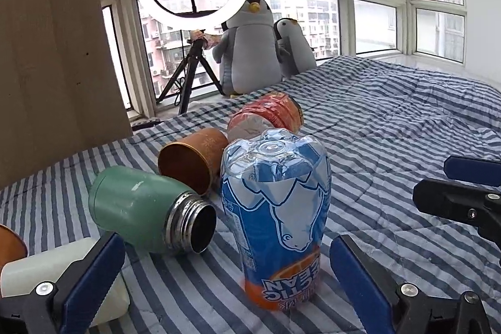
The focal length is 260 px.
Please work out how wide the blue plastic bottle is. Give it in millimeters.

Around 55 mm

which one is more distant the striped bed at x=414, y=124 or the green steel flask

The striped bed

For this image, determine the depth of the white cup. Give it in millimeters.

Around 141 mm

